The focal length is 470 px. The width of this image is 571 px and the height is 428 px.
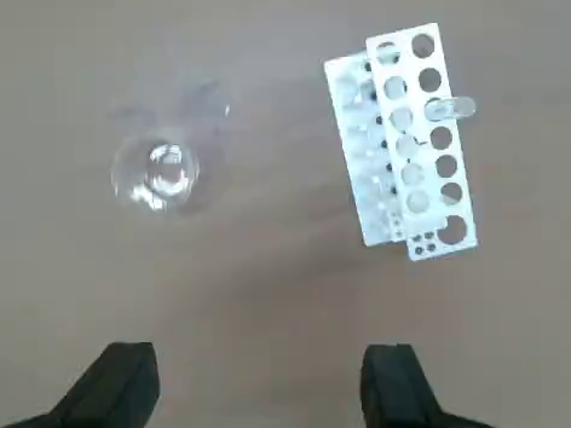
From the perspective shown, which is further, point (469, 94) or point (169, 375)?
point (169, 375)

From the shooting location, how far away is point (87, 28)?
1.660 feet

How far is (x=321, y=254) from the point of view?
56.1cm

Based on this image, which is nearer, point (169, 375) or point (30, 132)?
point (30, 132)

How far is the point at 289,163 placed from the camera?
54.1 centimetres

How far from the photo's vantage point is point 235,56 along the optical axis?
1.701 feet

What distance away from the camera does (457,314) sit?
1.912 feet

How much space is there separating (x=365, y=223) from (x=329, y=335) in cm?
14.7

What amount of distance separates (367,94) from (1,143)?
0.41 meters

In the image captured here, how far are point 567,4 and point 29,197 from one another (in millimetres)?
655

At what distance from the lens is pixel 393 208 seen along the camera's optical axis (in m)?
0.55

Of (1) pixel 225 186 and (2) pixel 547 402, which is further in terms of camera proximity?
(2) pixel 547 402

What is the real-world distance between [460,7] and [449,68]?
0.07m

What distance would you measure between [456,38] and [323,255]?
29.5 cm

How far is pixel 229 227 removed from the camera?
55.0cm

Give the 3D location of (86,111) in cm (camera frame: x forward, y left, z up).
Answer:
(52.0, 22.1, 11.4)

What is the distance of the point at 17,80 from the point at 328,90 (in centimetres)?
34.3

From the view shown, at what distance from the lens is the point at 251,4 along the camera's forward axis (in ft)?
1.67

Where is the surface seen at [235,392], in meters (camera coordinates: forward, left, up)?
(0.584, 0.062, -0.222)

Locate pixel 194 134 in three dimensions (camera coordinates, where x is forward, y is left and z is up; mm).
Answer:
(530, 103, 90)

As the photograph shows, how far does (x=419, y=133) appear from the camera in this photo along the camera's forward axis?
1.451 ft
